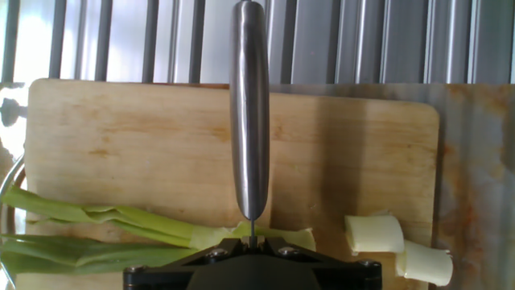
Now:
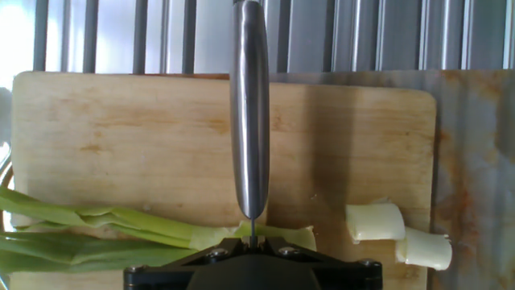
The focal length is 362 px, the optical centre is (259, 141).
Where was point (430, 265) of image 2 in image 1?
[431, 280]
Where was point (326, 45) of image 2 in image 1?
[330, 57]
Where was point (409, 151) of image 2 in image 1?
[411, 163]
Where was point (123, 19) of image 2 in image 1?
[135, 30]
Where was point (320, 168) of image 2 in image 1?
[320, 178]
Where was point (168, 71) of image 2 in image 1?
[175, 81]
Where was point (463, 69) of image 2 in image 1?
[469, 83]
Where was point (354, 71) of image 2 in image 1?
[357, 83]
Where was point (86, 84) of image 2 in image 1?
[97, 91]
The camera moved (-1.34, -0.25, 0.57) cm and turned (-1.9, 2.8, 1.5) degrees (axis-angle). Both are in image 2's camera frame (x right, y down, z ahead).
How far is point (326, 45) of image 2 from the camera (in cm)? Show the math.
In image 1: (330, 57)
Lens distortion: small
Without the rotation = (330, 57) rotated by (1.9, -2.8, -1.5) degrees = (310, 43)
Parallax in x = 310 - 326 = -16 px
Pixels from centre = 310 - 259 = 51 px
Depth = (focal length · move right - pixels from centre · move ahead) / parallax = (362 · (-1.34) - 51 · 0.57) / (-16) = (-485.08 - 29.07) / (-16) = -514.15 / (-16) = 32.1 cm
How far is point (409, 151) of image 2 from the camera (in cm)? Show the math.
In image 1: (411, 163)
Lens distortion: small
Without the rotation = (411, 163) rotated by (1.9, -2.8, -1.5) degrees = (391, 147)
Parallax in x = 391 - 409 = -18 px
Pixels from centre = 391 - 259 = 132 px
Depth = (focal length · move right - pixels from centre · move ahead) / parallax = (362 · (-1.34) - 132 · 0.57) / (-18) = (-485.08 - 75.24) / (-18) = -560.32 / (-18) = 31.1 cm
